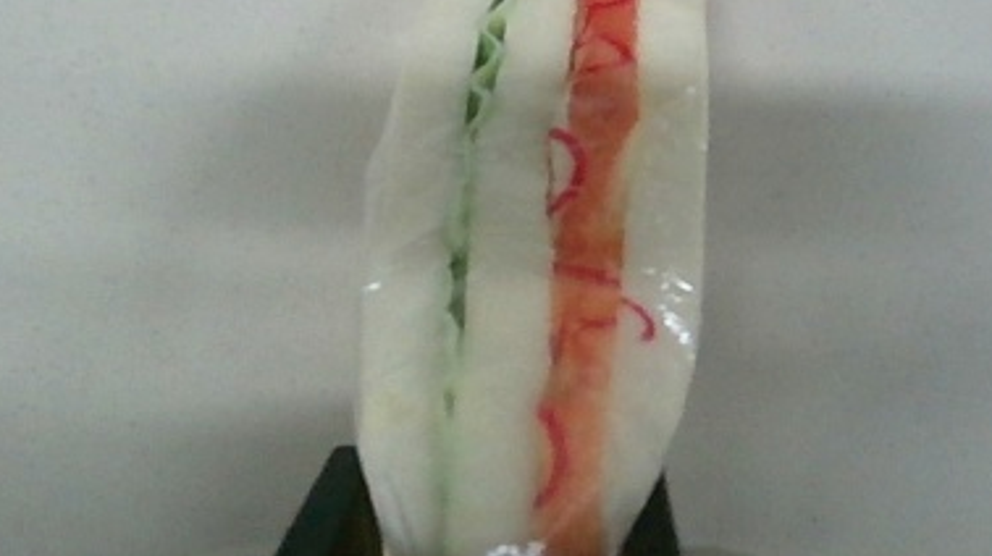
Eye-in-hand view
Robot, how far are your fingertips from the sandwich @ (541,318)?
4.4 centimetres
